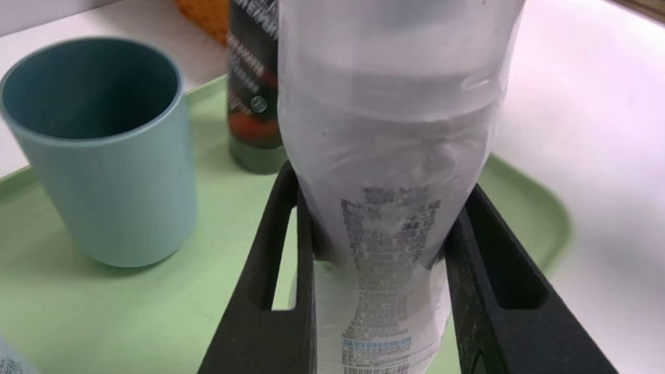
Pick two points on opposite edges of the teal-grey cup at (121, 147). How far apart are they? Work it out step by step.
Real size ≈ 11.8 cm
Edge pixels: (60, 42), (180, 248)
Apparent size = sqrt((180 - 60)^2 + (248 - 42)^2) = 238 px
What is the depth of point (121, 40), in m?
0.212
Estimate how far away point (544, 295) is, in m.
0.108
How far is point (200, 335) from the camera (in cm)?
23.4
